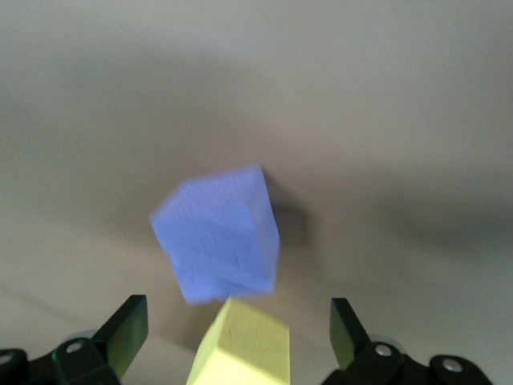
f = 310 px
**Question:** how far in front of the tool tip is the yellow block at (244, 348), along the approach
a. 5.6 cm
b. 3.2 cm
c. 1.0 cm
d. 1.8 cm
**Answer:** a

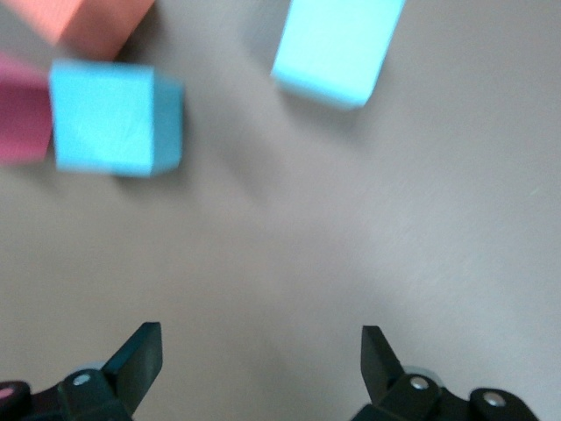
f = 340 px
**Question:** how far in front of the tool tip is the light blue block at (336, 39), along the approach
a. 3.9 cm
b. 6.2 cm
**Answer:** a

